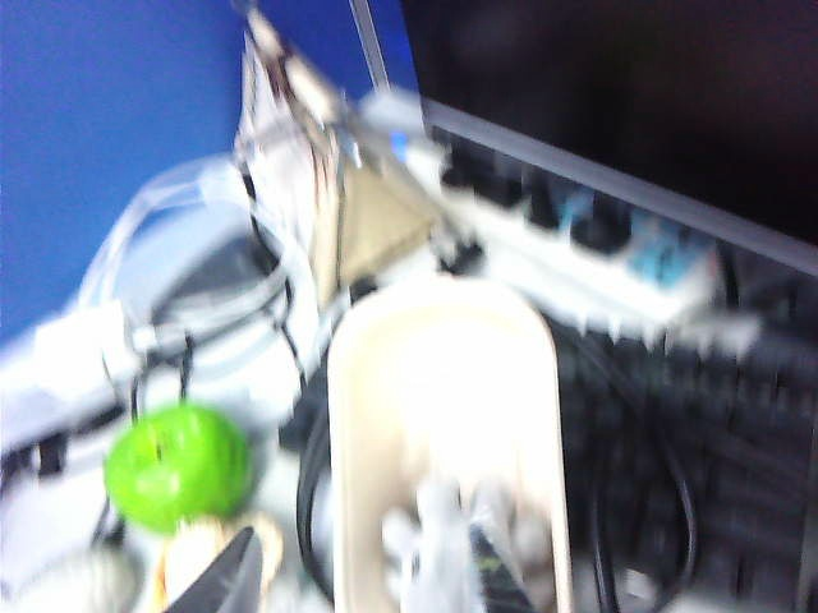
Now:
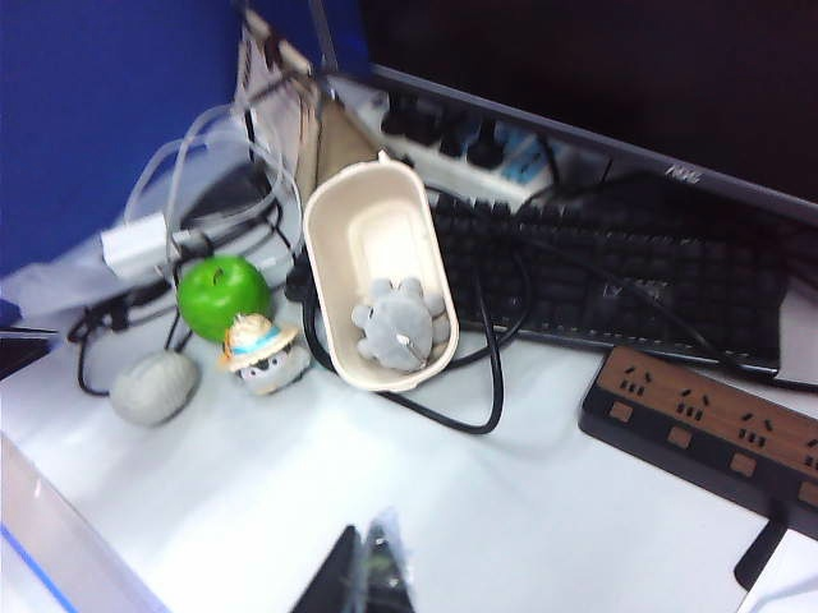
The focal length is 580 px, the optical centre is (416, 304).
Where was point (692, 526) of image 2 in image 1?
out of view
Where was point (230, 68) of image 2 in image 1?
[234, 91]
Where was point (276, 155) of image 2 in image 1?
[286, 222]
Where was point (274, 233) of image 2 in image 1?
[277, 333]
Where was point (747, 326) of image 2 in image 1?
out of view
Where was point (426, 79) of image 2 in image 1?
[514, 130]
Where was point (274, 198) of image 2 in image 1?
[283, 277]
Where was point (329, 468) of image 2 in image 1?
out of view
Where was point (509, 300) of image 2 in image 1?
[654, 535]
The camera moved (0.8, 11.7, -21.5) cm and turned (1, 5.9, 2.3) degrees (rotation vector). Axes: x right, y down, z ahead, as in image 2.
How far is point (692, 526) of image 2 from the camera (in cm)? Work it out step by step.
Match in image 1: out of view, so can't triangulate
Depth ≈ 41.1 cm
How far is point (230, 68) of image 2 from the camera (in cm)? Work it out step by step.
Match in image 1: (234, 91)
Lens distortion: small
Without the rotation = (234, 91) rotated by (-1, -5.9, -2.3) degrees = (159, 103)
Shift in x = 159 - 230 = -71 px
Pixels from centre = 159 - 416 = -257 px
Depth = (focal length × move right - pixels from centre × move ahead) / shift = (580 × 0.8 - (-257) × (-21.5)) / (-71) = (464 - 5525.5) / (-71) = -5061.5 / (-71) = 71.3 cm
